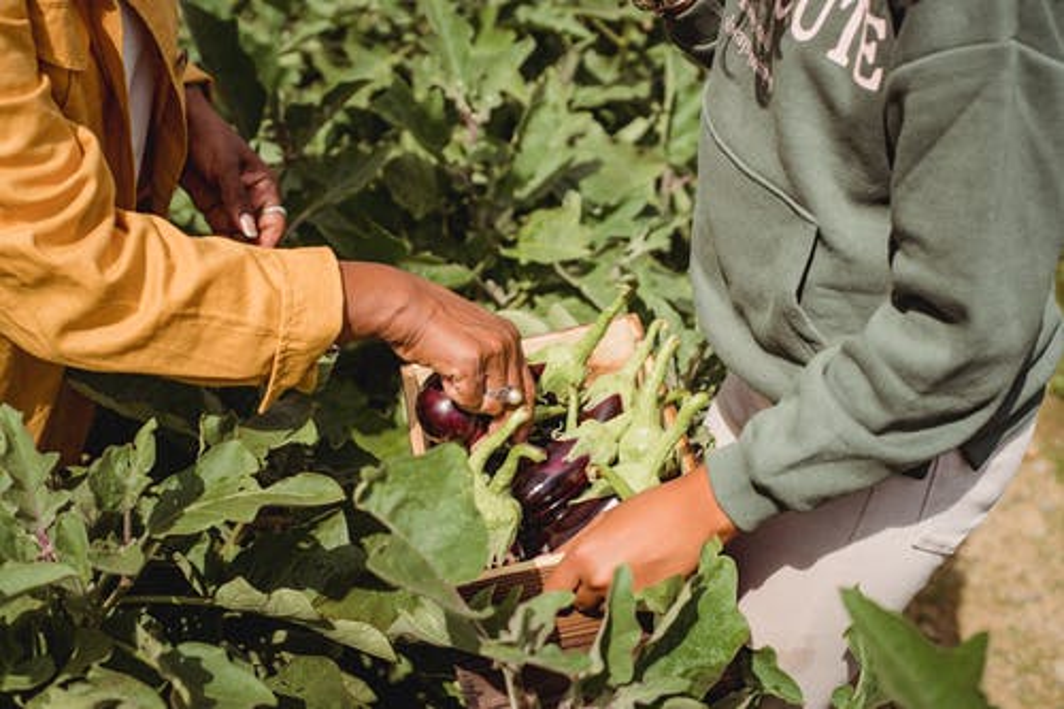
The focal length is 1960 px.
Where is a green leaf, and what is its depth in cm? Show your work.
Location: (230, 492)
Opposite edges: (156, 505), (333, 480)
Span in pixels = √((333 − 156)² + (505 − 480)²) = 179 px
Real span ≈ 13.2 cm
Depth = focal length × real span ÷ span in pixels = 1960 × 13.2 ÷ 179 = 144.5 cm
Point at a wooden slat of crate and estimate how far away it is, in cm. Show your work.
Location: (596, 363)
Opposite edges: (405, 403), (641, 331)
Span in pixels = √((641 − 405)² + (403 − 331)²) = 247 px
Real span ≈ 21.8 cm
Depth = focal length × real span ÷ span in pixels = 1960 × 21.8 ÷ 247 = 173.0 cm
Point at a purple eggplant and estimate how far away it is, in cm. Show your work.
Location: (550, 480)
Opposite edges: (522, 505), (586, 456)
Span in pixels = √((586 − 522)² + (505 − 456)²) = 81 px
Real span ≈ 6.4 cm
Depth = focal length × real span ÷ span in pixels = 1960 × 6.4 ÷ 81 = 154.9 cm
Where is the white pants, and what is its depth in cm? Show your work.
Location: (852, 548)
Opposite edges: (750, 616), (1031, 429)
Span in pixels = √((1031 − 750)² + (616 − 429)²) = 338 px
Real span ≈ 25.7 cm
Depth = focal length × real span ÷ span in pixels = 1960 × 25.7 ÷ 338 = 149.0 cm
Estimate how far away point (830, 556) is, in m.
1.49
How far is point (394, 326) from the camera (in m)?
1.51
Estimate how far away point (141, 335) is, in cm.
142.4
